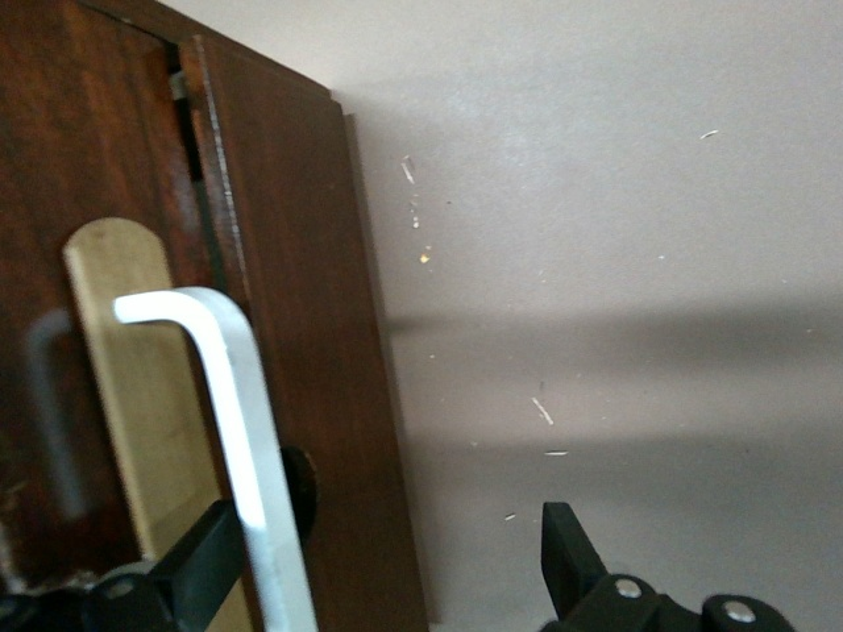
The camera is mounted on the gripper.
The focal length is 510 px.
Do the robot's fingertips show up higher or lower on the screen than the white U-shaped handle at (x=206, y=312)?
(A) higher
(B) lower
B

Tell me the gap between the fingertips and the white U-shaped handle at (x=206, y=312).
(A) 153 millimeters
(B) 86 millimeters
B

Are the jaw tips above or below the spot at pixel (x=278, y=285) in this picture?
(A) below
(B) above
A

